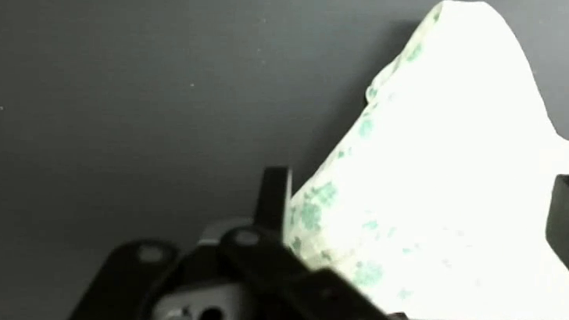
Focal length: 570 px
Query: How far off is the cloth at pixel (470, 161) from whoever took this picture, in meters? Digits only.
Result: 0.22
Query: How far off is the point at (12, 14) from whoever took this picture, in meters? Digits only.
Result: 0.29
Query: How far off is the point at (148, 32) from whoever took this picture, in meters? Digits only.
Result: 0.29
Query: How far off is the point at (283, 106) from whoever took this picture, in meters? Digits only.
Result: 0.29
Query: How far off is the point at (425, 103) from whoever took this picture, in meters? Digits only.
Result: 0.23
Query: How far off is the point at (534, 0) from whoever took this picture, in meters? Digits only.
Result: 0.27
